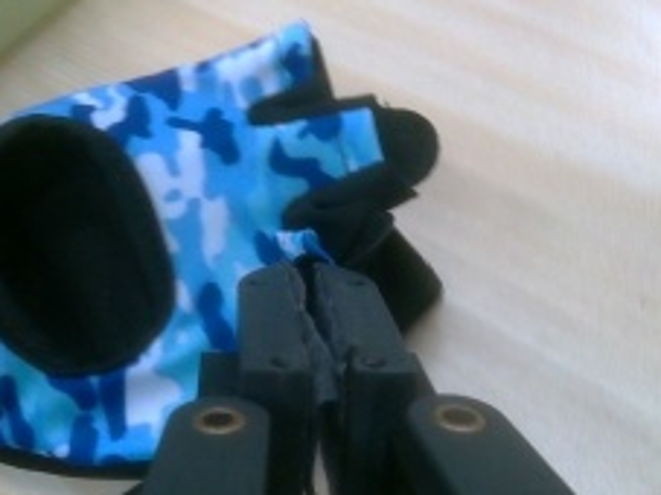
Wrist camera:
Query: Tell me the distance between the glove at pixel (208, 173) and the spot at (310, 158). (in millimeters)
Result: They're about 21 mm apart.
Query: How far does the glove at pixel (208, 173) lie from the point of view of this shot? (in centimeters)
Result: Roughly 12.9 cm.
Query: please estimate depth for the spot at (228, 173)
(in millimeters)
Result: Roughly 129 mm from the viewpoint.
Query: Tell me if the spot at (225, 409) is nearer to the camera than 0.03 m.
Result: No.
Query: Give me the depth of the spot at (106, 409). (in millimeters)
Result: 119 mm, roughly.
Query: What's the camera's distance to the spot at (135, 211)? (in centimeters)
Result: The spot at (135, 211) sits about 12.1 cm away.
